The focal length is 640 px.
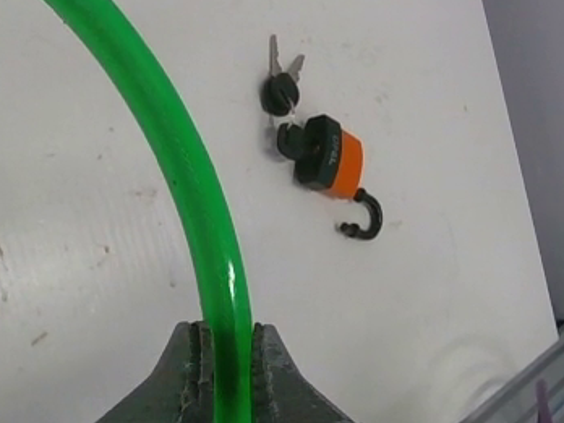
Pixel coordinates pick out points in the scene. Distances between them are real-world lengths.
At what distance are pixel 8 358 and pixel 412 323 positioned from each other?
29.9cm

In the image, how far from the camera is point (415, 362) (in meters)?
0.474

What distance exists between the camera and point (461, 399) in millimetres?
506

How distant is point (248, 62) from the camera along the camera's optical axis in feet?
1.319

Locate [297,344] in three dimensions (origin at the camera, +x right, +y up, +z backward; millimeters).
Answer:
(10, -84, -397)

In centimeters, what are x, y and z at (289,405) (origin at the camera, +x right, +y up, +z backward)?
(0.1, -2.9, -9.2)

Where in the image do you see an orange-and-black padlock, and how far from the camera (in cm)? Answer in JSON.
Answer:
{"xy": [333, 161], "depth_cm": 40.6}

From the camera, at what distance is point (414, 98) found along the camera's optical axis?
20.26 inches

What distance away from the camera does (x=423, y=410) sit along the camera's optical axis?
18.62 inches

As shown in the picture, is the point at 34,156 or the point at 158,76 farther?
the point at 34,156

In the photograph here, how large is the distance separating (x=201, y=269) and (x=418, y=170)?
1.266 feet

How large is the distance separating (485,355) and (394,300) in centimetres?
12.6

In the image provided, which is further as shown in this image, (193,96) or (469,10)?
(469,10)

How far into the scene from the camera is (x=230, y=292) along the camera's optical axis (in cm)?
14.2

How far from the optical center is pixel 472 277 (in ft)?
1.762

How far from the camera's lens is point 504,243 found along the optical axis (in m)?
0.579

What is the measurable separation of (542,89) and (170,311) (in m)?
0.454
